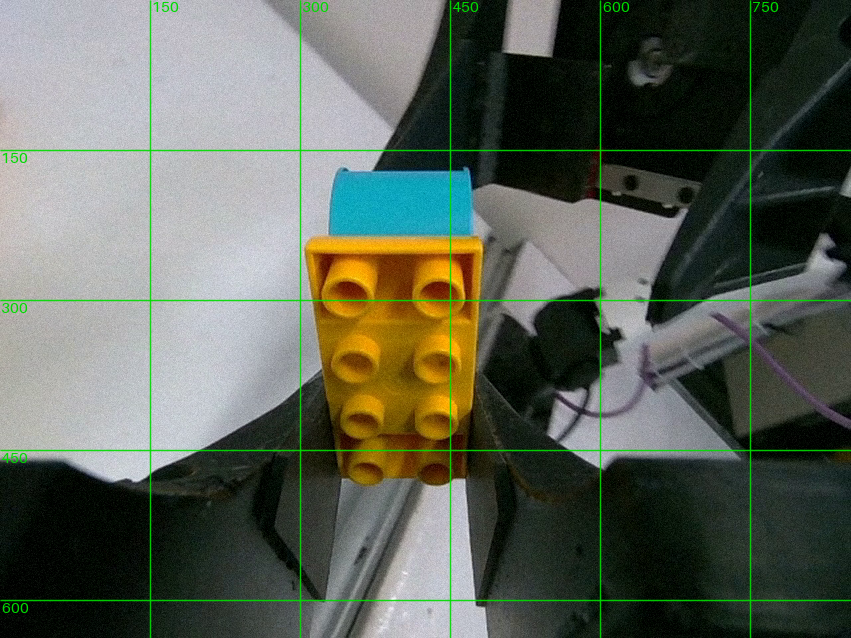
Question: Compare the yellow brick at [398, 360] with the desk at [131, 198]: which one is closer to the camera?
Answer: yellow brick

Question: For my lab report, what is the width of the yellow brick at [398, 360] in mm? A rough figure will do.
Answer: 33

